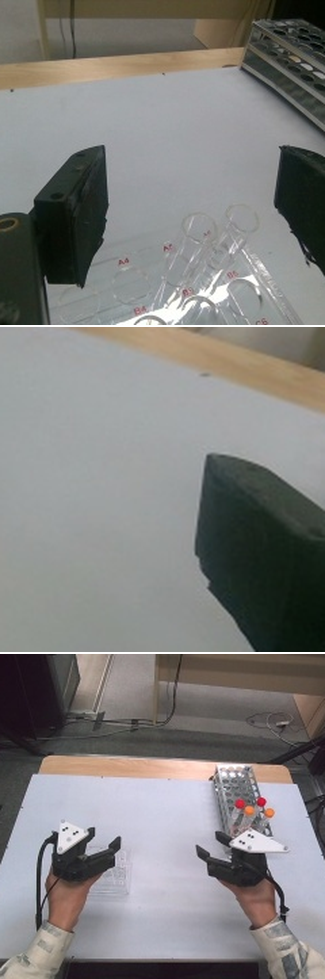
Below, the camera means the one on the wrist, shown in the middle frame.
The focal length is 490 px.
> What's the length of the vector from the spot at pixel <121, 364> to the spot at pixel <236, 493>, in cm?
They're about 33.8 cm apart.
> What's the length of the vector from the spot at pixel <180, 332> to the spot at pixel <236, 531>, in cm?
They're about 44.5 cm apart.
> What's the length of the vector from the spot at pixel <21, 406> to the spot at pixel <23, 630>, in cm?
They're about 18.4 cm apart.
